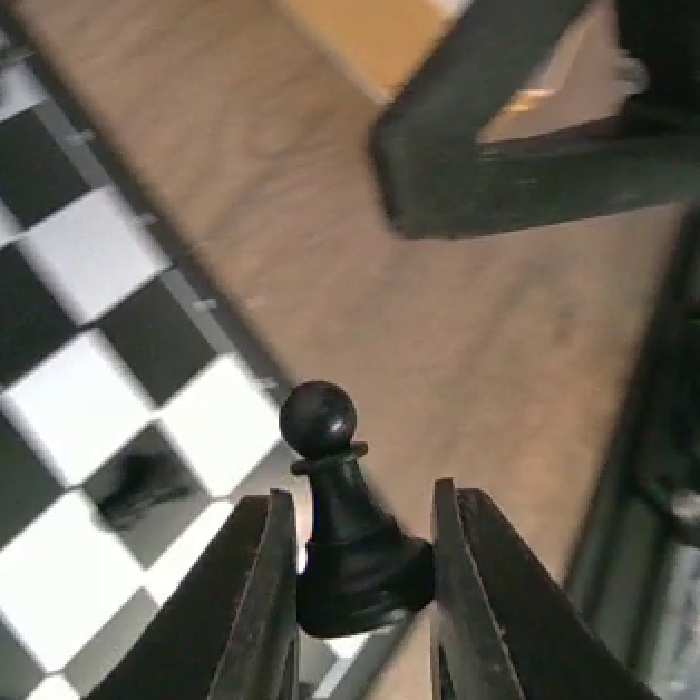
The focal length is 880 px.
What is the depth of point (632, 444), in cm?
40.2
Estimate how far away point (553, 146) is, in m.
0.118
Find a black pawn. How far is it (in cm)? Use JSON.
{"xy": [346, 513], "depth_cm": 9.4}
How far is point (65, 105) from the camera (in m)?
0.272
